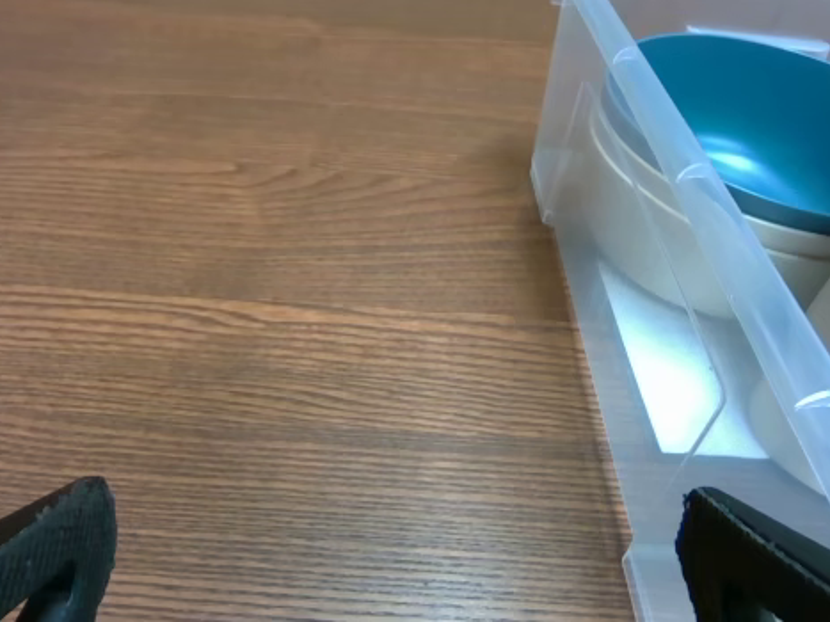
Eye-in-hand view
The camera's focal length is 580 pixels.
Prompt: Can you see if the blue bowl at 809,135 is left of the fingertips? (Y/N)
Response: N

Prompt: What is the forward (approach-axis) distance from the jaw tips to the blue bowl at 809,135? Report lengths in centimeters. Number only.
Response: 27.7

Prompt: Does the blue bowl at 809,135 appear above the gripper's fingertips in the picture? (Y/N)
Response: Y

